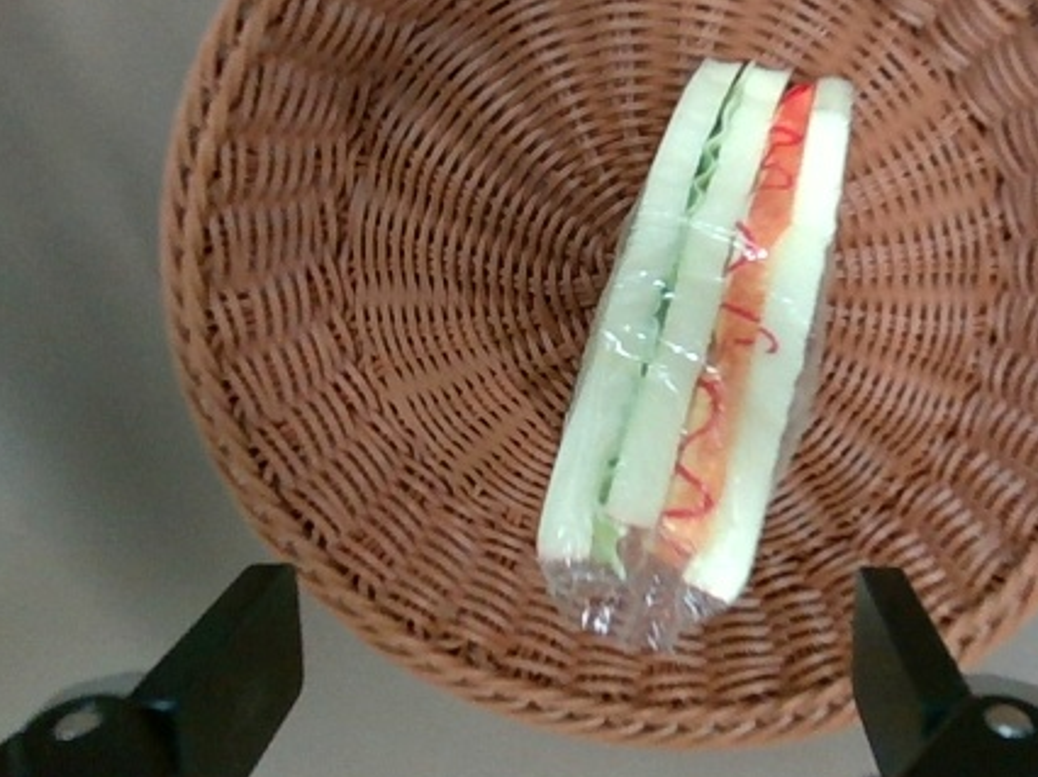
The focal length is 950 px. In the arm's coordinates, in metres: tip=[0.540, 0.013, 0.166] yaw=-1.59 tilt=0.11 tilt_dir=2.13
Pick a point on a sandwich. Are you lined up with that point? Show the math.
Sandwich: pixel (702, 344)
Spot straight below the gripper: (618, 464)
Error right in the image ≈ 0.018 m
Error up in the image ≈ 0.021 m
Image right, in the arm's axes = (cos(yaw), sin(yaw)) = (cos(-1.59), sin(-1.59)) = (-0.019, -1.000)
Image up, in the arm's axes = (-sin(yaw), cos(yaw)) = (1.000, -0.019)
Move = error right × image right + error up × image up = 0.018 × (-0.019, -1.000) + 0.021 × (1.000, -0.019) = (0.021, -0.018) m
Goal = tip + move = (0.540, 0.013) + (0.021, -0.018) = (0.561, -0.005) m
Distance to move = √(0.021² + (-0.018)²) = 0.028 m
Lined up (within 0.02 m)? 0.028 ≥ 0.02, so no
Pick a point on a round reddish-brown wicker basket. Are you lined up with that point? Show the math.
Round reddish-brown wicker basket: pixel (354, 191)
Spot straight below the gripper: (618, 464)
Error right in the image ≈ -0.101 m
Error up in the image ≈ 0.047 m
Image right, in the arm's axes = (cos(yaw), sin(yaw)) = (cos(-1.59), sin(-1.59)) = (-0.019, -1.000)
Image up, in the arm's axes = (-sin(yaw), cos(yaw)) = (1.000, -0.019)
Move = error right × image right + error up × image up = -0.101 × (-0.019, -1.000) + 0.047 × (1.000, -0.019) = (0.049, 0.100) m
Goal = tip + move = (0.540, 0.013) + (0.049, 0.100) = (0.589, 0.113) m
Distance to move = √(0.049² + 0.100²) = 0.111 m
Lined up (within 0.02 m)? 0.111 ≥ 0.02, so no
